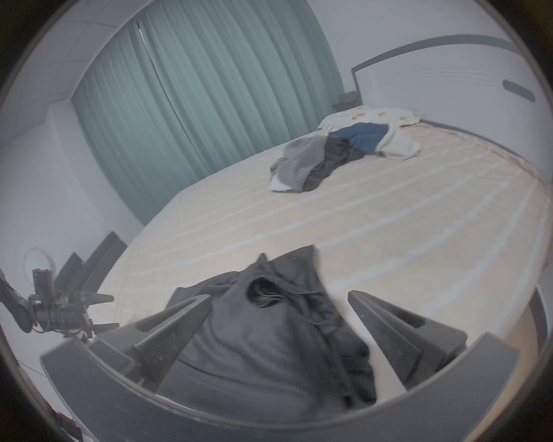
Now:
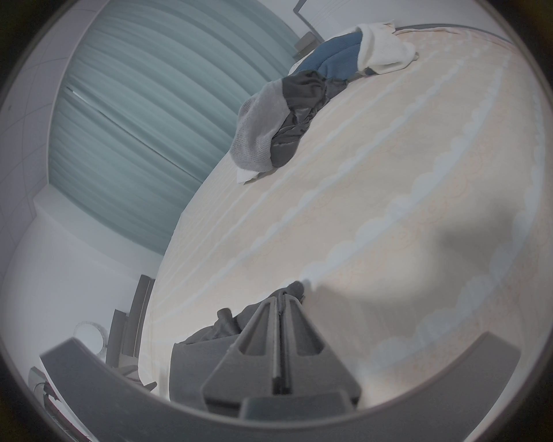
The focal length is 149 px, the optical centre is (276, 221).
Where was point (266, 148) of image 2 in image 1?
[303, 177]
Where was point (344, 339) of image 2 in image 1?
[335, 271]
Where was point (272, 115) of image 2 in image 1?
[314, 158]
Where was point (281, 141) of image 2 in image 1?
[313, 176]
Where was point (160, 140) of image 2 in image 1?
[192, 119]
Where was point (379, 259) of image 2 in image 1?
[354, 243]
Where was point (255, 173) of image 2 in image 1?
[288, 188]
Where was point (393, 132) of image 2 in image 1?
[376, 197]
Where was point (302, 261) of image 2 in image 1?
[316, 240]
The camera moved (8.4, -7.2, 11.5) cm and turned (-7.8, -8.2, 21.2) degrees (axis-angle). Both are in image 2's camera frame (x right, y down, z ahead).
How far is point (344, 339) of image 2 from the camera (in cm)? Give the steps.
In image 1: (335, 271)
Lens distortion: too large to triangulate
Depth ≈ 7.5 cm
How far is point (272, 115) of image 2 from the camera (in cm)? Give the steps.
In image 1: (314, 158)
Lens distortion: too large to triangulate
Depth ≈ 23.6 cm
